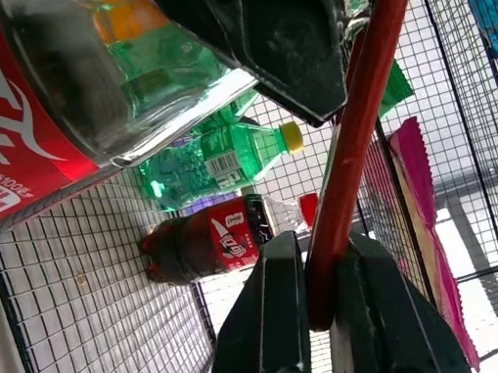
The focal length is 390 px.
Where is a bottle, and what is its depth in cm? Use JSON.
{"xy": [217, 241], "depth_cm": 31.7}
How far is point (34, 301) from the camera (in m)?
0.187
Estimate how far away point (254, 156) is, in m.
0.370
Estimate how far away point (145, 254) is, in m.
0.332
